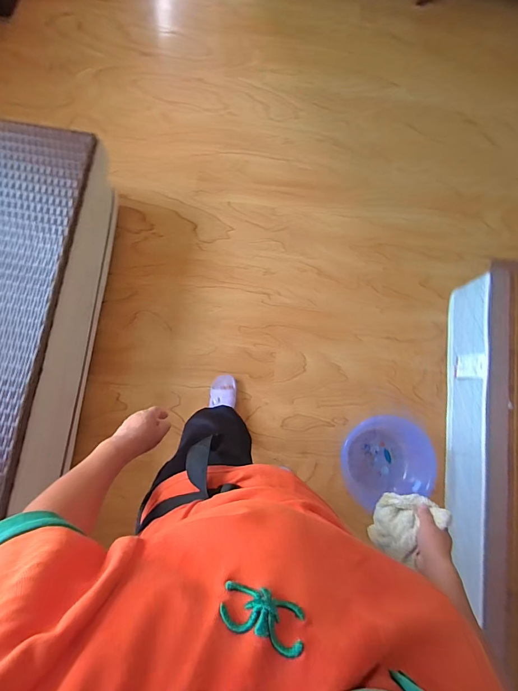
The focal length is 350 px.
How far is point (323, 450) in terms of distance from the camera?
127.5cm

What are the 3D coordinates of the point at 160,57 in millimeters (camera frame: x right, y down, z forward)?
(-434, -1270, 1537)

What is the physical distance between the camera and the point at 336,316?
1.38 metres

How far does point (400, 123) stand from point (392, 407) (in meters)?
1.17

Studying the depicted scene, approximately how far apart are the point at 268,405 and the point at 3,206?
1.02 m

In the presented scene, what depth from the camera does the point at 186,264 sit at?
1.36 metres

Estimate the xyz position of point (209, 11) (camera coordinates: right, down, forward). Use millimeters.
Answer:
(-229, -1539, 1605)

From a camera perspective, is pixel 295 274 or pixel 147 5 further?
pixel 147 5

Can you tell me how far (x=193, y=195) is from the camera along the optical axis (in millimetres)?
1414

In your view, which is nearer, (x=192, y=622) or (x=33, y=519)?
(x=192, y=622)

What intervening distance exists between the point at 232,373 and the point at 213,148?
3.043ft

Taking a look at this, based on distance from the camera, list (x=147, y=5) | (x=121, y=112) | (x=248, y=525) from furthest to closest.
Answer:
(x=147, y=5)
(x=121, y=112)
(x=248, y=525)

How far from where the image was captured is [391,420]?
1.28 m

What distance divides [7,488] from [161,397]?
0.53 meters

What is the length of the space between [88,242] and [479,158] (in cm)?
147.6

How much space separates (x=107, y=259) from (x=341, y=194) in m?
0.96

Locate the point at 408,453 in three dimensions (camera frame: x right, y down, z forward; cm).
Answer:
(54.1, 38.9, 125.6)

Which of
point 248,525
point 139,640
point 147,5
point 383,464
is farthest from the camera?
point 147,5

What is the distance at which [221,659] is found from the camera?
0.16m

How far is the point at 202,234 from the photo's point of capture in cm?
138.4

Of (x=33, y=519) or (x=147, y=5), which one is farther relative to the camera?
(x=147, y=5)

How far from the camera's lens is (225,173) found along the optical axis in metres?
1.42

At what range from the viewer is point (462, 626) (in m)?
0.24
